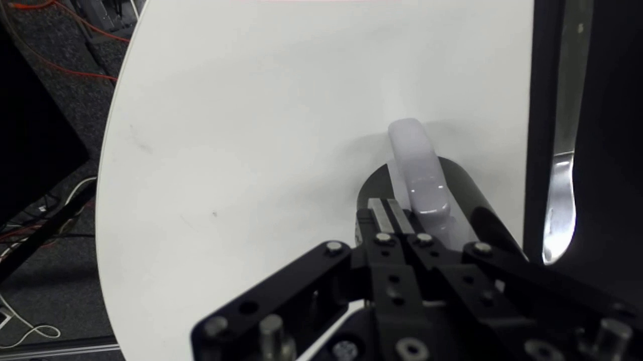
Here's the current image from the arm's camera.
Given 200 millimeters, is the spot at pixel (150, 333) nearer the camera than that? Return a boolean.
false
Please determine how far apart the spot at pixel (322, 138) and the spot at pixel (63, 21) are. Use a full sentence.
The segment joining the spot at pixel (322, 138) and the spot at pixel (63, 21) has a length of 1019 millimeters.
Which lies at the greater depth: the spot at pixel (155, 50) or the spot at pixel (63, 21)? Use a full sentence.
Between the spot at pixel (155, 50) and the spot at pixel (63, 21), the one lying at greater depth is the spot at pixel (63, 21).
What's the range from the camera to the spot at pixel (439, 145)? Use a full sentence.
The depth of the spot at pixel (439, 145) is 243 millimeters.
